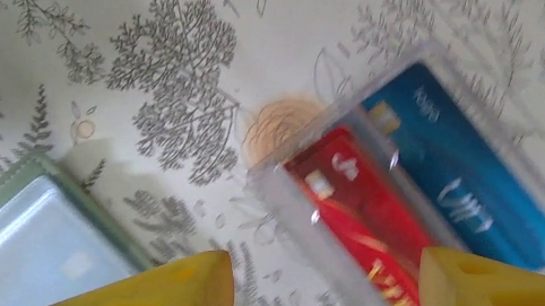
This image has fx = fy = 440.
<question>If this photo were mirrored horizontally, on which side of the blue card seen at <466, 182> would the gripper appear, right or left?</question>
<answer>Right.</answer>
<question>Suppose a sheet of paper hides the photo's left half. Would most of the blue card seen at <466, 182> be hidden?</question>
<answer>No.</answer>
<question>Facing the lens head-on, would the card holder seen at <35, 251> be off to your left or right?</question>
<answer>Right.</answer>
